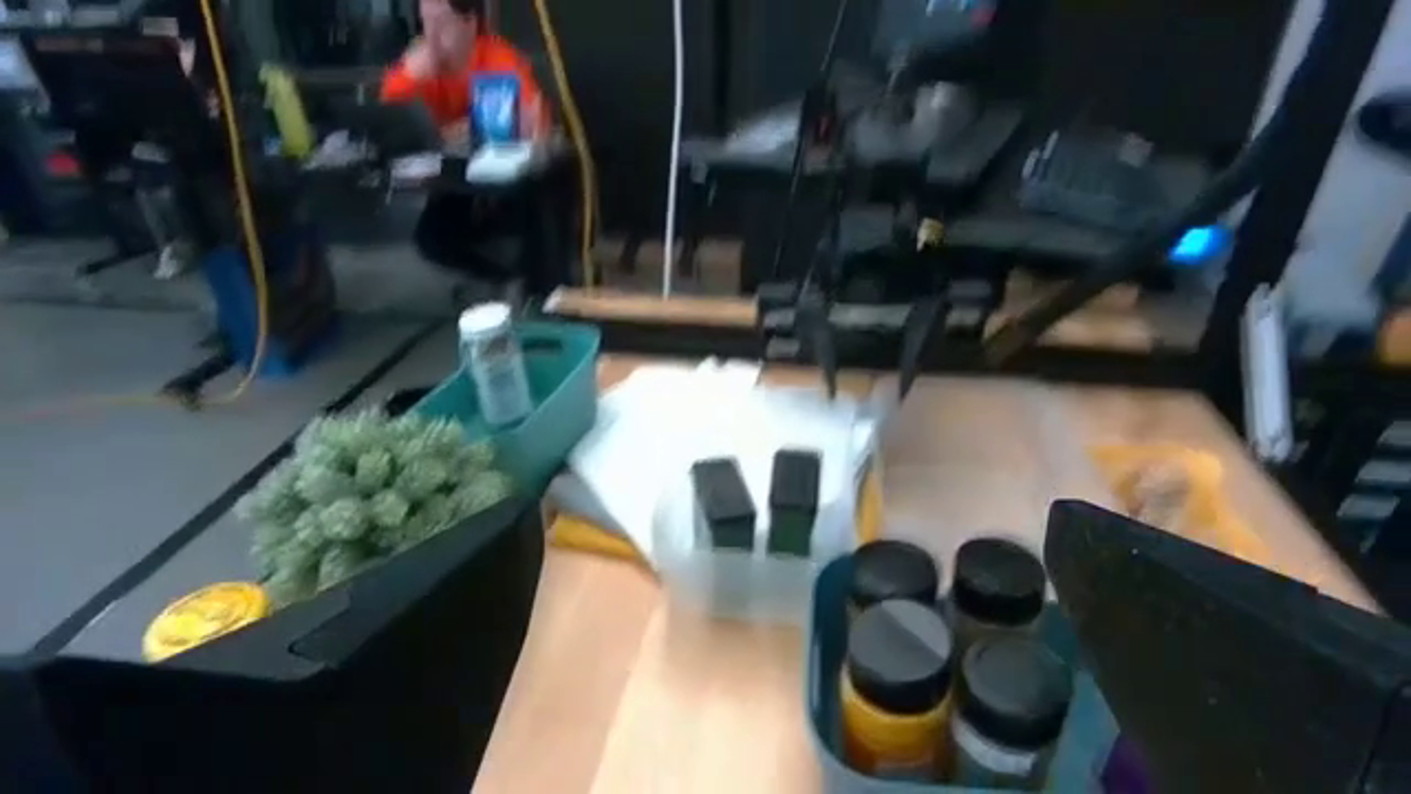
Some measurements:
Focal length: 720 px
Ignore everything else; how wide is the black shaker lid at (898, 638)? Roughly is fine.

4cm

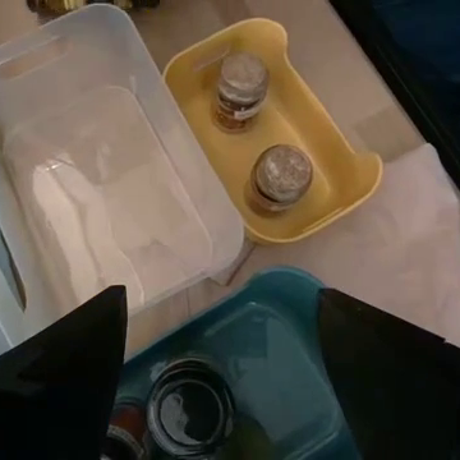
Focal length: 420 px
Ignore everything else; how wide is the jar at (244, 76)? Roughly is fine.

3cm

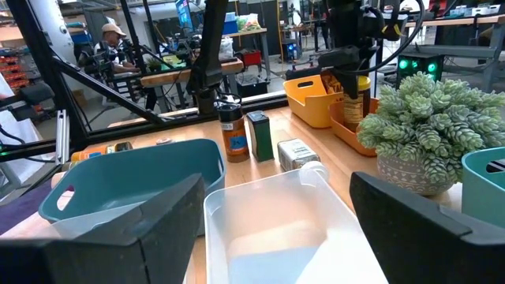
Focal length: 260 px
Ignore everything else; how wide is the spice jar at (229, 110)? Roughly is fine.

4cm

